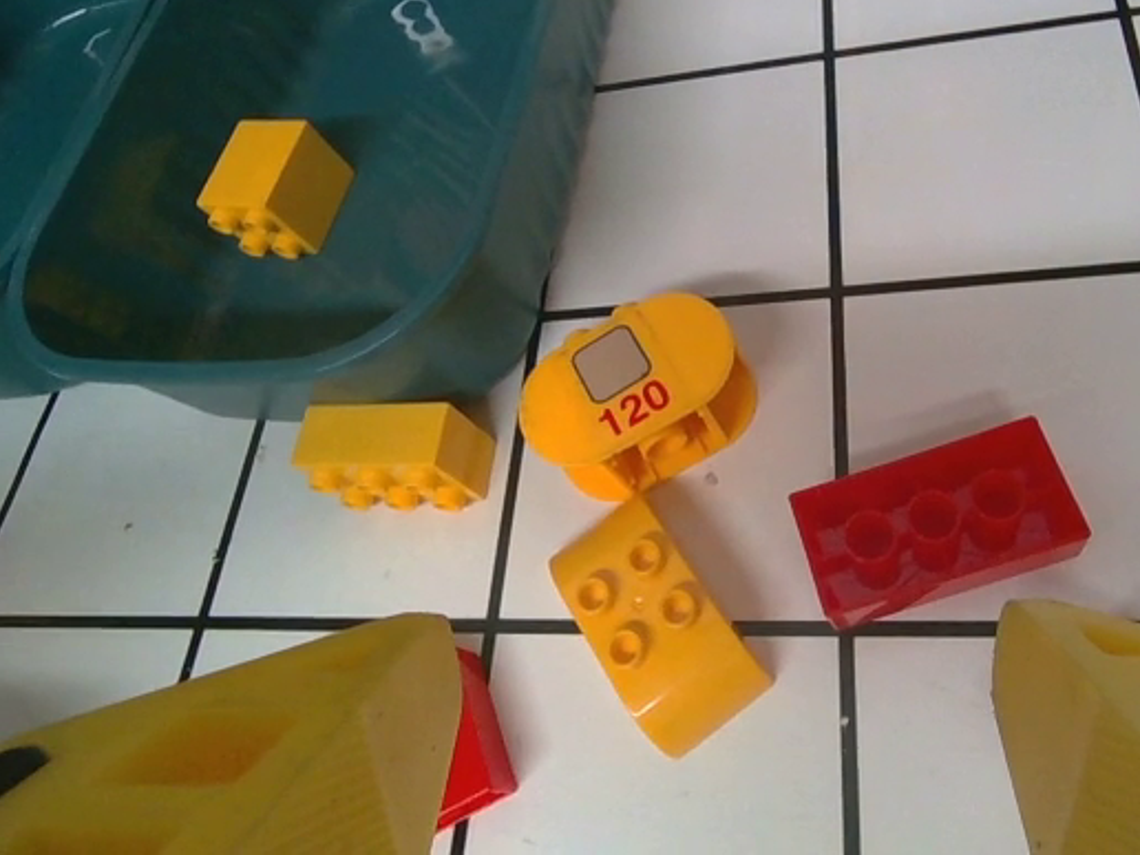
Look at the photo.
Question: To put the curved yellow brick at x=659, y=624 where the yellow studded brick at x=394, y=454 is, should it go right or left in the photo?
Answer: left

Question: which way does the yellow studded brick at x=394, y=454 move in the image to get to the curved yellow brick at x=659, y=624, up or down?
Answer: down

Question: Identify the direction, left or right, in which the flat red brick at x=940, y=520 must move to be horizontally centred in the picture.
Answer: left

